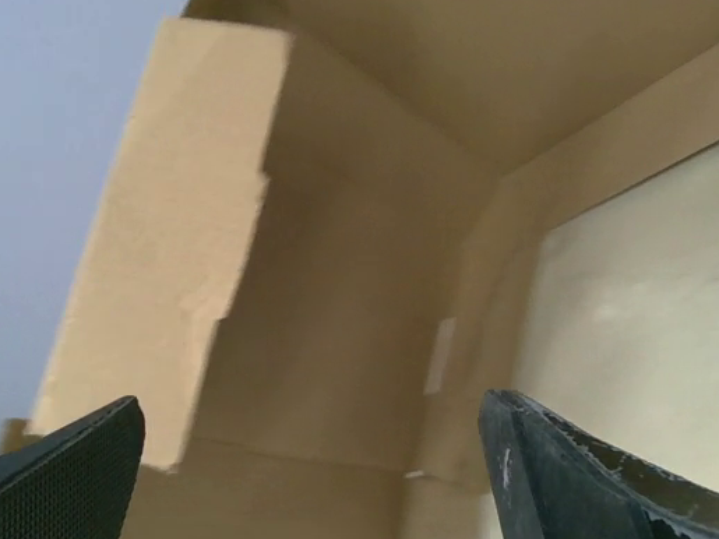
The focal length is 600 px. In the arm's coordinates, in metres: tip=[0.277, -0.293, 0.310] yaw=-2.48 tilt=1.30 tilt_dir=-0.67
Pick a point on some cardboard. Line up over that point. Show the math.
Cardboard: pixel (450, 98)
Spot straight below the gripper: (646, 476)
Offset right in the image ≈ -0.060 m
Offset up in the image ≈ 0.245 m
Image right, in the arm's axes = (cos(yaw), sin(yaw)) = (cos(-2.48), sin(-2.48)) = (-0.789, -0.614)
Image up, in the arm's axes = (-sin(yaw), cos(yaw)) = (0.614, -0.789)
Move = offset right × image right + offset up × image up = -0.060 × (-0.789, -0.614) + 0.245 × (0.614, -0.789) = (0.198, -0.156) m
Goal = tip + move = (0.277, -0.293) + (0.198, -0.156) = (0.475, -0.449) m
Distance to move = √(0.198² + (-0.156)²) = 0.252 m
Lined up to begin with (within 0.02 m)? 0.252 ≥ 0.02, so no
